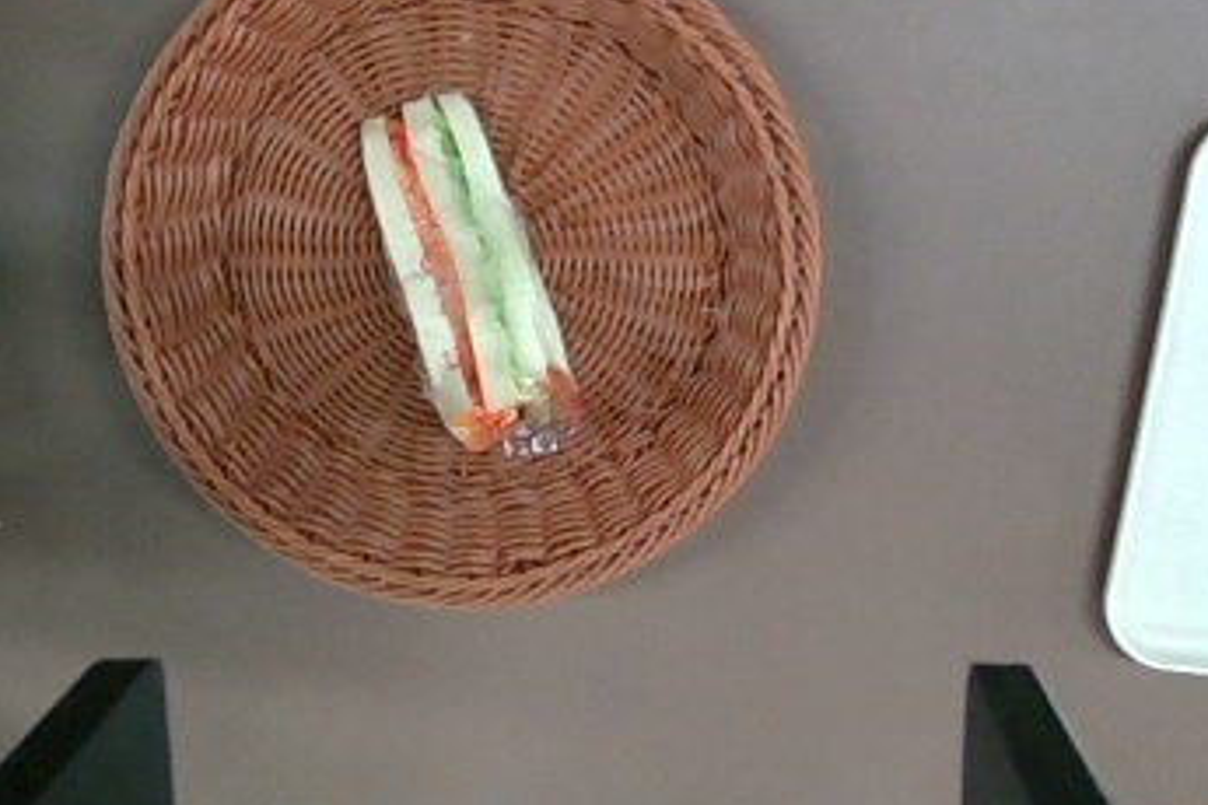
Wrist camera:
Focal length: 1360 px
Query: How long does the sandwich at (484, 327) measure from end to end?
1: 0.152 m
2: 0.530 m
3: 0.284 m
Result: 1
Query: I need the width of the sandwich at (484, 327).
1: 0.006 m
2: 0.012 m
3: 0.052 m
4: 0.025 m
Result: 3
Query: How far away from the viewer does the basket at (642, 127) sit?
1: 0.585 m
2: 1.284 m
Result: 1
Query: Estimate the camera's range to the sandwich at (484, 327).
1: 0.234 m
2: 1.121 m
3: 0.512 m
4: 2.452 m
Result: 3
